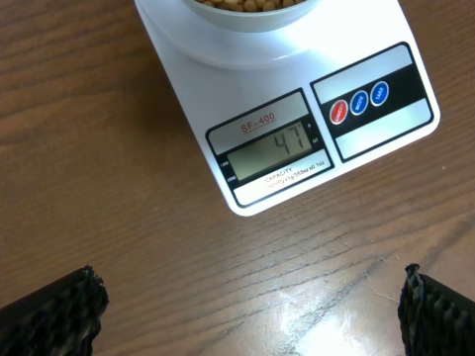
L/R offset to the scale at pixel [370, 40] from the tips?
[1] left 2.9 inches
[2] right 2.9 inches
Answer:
[2]
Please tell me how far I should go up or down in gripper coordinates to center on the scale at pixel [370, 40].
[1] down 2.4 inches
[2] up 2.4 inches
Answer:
[2]
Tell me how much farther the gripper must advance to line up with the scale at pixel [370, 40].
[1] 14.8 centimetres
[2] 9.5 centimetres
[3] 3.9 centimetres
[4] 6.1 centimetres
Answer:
[1]
